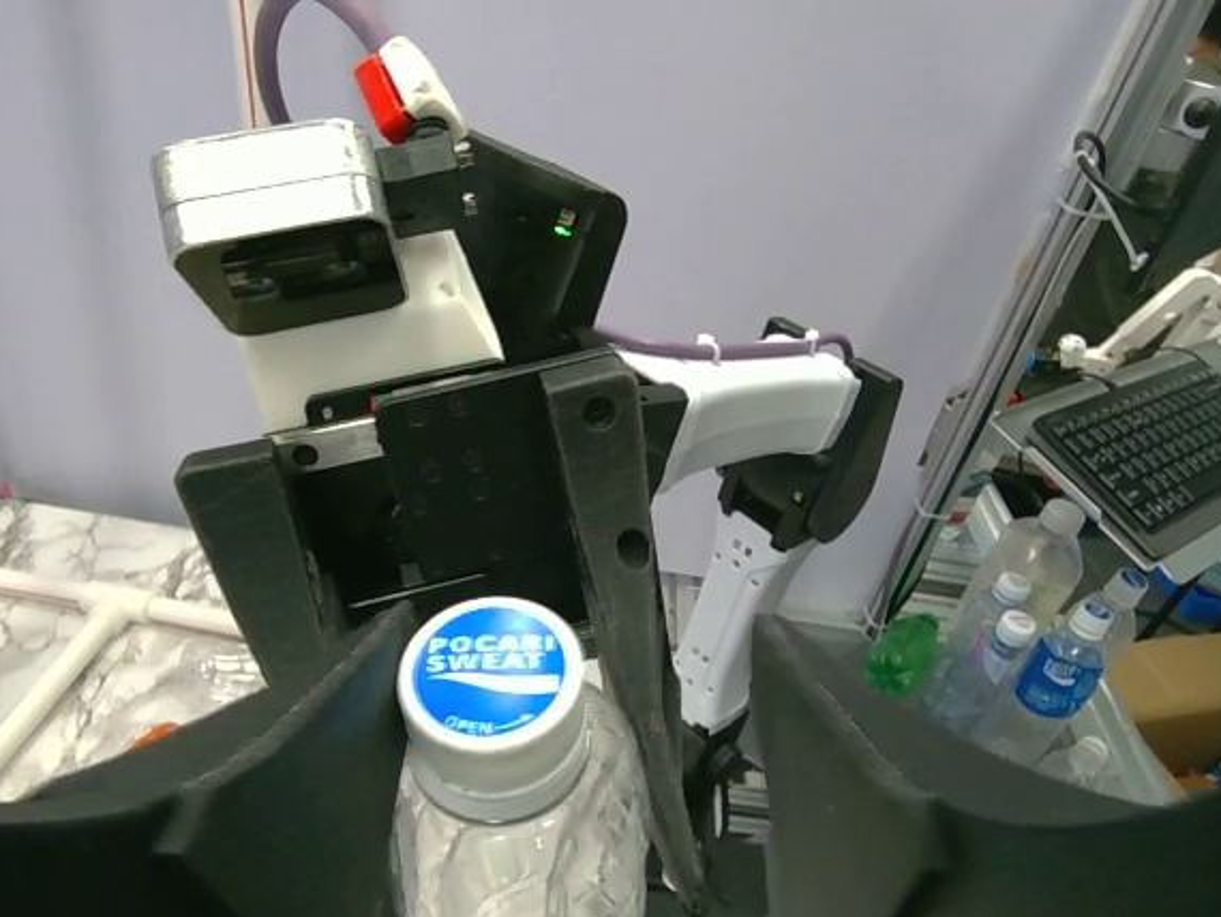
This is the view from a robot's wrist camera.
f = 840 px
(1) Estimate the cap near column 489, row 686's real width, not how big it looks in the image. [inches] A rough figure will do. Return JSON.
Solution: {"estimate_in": 1}
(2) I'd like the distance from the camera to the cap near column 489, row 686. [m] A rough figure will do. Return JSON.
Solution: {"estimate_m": 0.13}
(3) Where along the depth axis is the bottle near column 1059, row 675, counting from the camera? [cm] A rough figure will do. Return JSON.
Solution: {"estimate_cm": 79}
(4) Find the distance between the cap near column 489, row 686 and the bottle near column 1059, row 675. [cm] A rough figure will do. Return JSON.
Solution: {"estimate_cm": 80}
